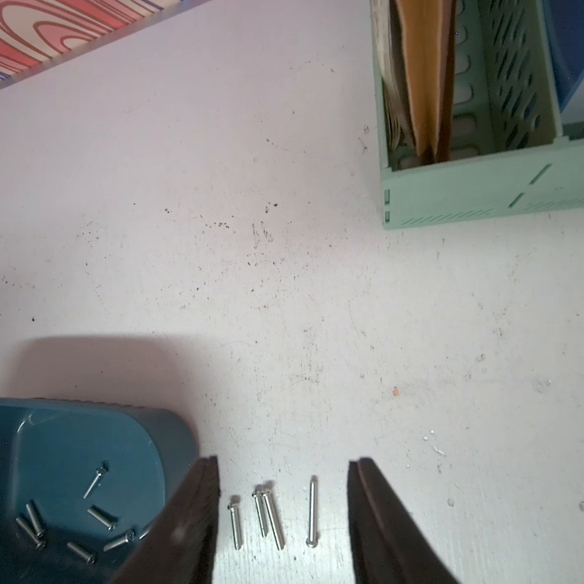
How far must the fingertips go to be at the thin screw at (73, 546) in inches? 13.4
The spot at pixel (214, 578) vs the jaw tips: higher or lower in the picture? lower
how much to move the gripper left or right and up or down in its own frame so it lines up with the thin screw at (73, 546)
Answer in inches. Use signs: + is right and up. (-8.1, -9.8)
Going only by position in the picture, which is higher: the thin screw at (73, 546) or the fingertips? the fingertips
